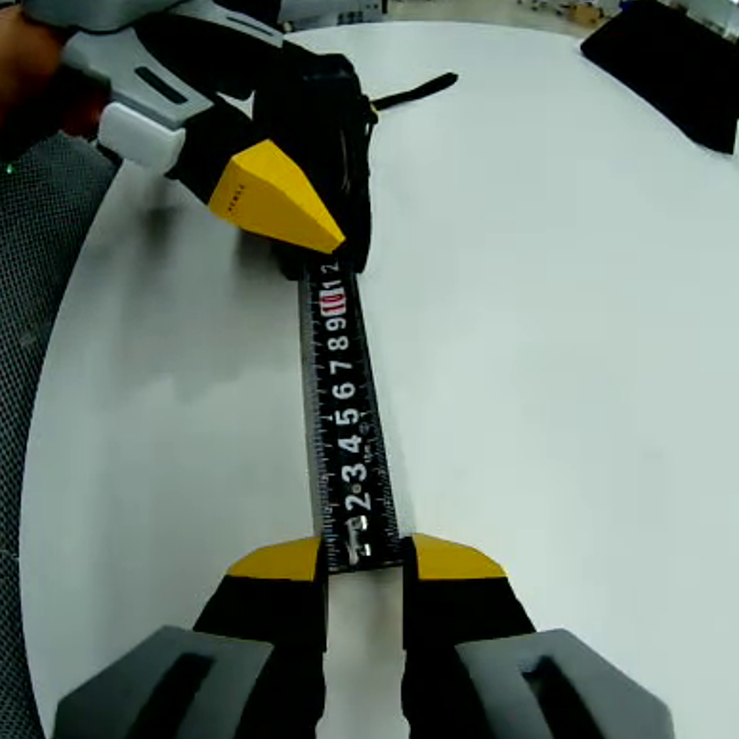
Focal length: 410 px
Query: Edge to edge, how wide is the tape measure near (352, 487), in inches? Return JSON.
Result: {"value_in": 0.9}
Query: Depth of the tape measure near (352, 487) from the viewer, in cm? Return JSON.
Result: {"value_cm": 11.0}
